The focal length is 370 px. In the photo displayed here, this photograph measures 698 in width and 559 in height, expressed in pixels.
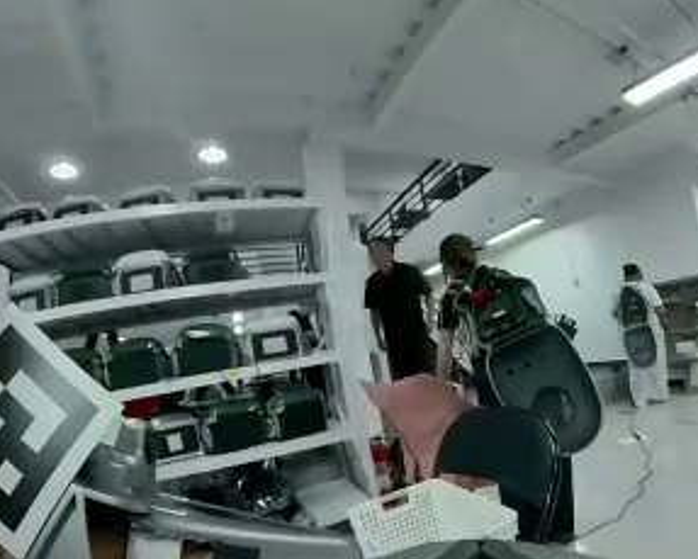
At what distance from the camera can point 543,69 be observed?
239.1cm

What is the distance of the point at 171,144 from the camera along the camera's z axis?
2774 mm

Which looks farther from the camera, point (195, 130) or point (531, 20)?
point (195, 130)

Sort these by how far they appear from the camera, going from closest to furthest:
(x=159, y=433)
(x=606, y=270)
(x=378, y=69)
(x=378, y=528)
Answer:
(x=378, y=528) → (x=159, y=433) → (x=378, y=69) → (x=606, y=270)

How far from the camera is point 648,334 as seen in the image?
103.67 inches

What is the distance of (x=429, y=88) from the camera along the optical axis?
2.738 m

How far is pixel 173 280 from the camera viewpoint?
6.543 feet

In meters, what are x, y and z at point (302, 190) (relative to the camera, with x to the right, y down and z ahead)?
(-0.292, -0.544, 2.394)

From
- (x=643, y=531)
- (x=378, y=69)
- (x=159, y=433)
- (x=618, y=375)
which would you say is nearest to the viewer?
(x=643, y=531)

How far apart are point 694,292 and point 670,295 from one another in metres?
0.293

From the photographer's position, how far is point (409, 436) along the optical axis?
154.9 cm

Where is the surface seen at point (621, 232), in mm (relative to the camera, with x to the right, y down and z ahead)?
(3243, -742, 3742)

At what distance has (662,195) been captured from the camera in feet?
10.610

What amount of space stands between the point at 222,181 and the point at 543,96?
8.164 feet

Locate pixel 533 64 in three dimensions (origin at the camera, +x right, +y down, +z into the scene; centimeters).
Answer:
(120.6, -164.7, 236.5)

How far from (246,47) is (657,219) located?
4251mm

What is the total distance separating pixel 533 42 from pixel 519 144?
53.66 inches

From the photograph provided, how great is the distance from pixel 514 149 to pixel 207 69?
267.5cm

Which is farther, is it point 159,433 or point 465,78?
point 465,78

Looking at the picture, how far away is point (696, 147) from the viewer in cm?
301.3

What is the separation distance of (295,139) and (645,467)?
336.1 centimetres

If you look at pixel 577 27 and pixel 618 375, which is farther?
pixel 618 375

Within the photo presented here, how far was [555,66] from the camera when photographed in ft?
7.700
